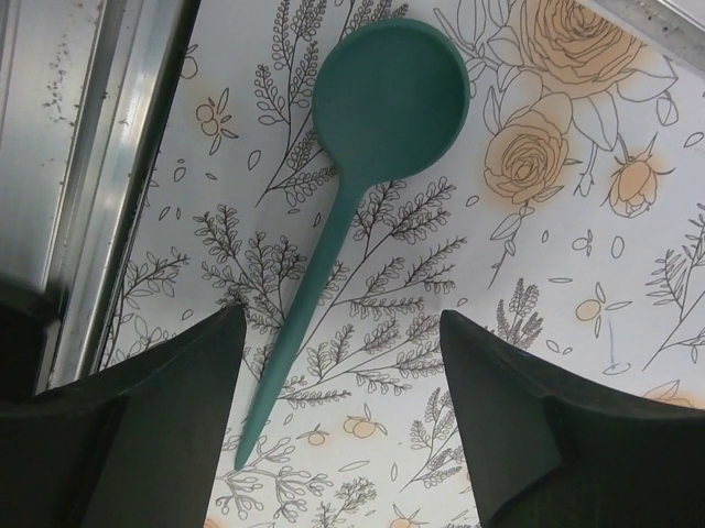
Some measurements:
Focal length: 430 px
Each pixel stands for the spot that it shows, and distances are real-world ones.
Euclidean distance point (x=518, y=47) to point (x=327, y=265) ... 8.5 cm
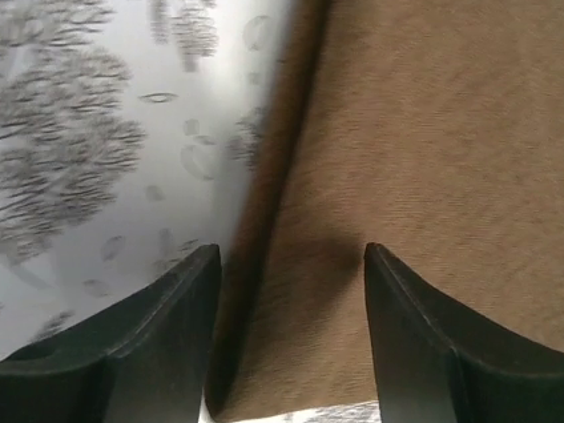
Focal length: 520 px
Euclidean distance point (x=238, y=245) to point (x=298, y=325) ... 2.9 cm
